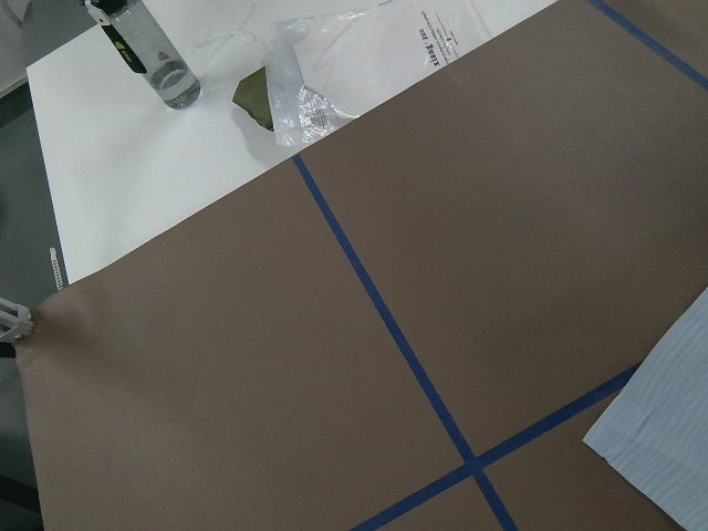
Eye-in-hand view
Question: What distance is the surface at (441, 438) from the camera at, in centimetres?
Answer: The surface at (441, 438) sits about 44.5 cm away.

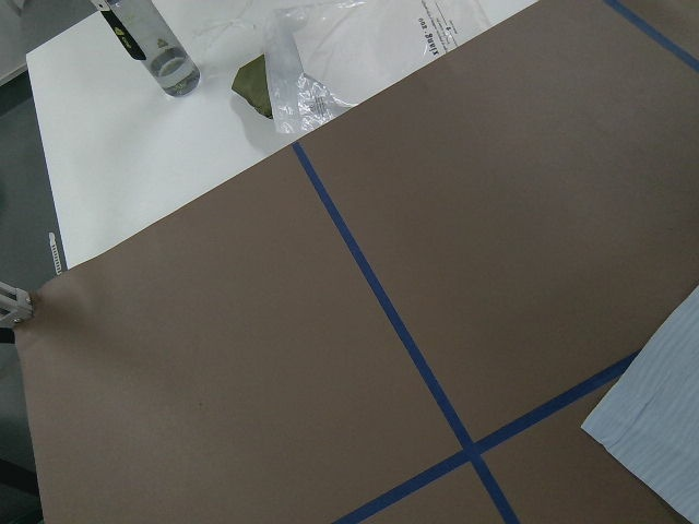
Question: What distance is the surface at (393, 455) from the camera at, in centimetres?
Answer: The surface at (393, 455) sits about 44.0 cm away.

